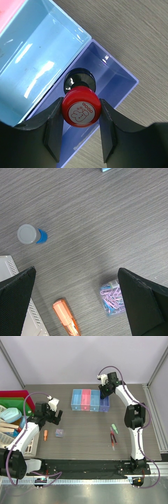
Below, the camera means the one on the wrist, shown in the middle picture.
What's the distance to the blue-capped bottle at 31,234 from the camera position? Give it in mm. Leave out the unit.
213
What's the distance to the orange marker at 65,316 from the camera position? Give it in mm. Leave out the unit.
262
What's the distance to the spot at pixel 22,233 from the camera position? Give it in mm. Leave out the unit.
214
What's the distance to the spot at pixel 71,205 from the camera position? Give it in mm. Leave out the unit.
273
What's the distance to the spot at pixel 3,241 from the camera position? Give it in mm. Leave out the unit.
284
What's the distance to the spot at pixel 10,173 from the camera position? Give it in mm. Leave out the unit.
280
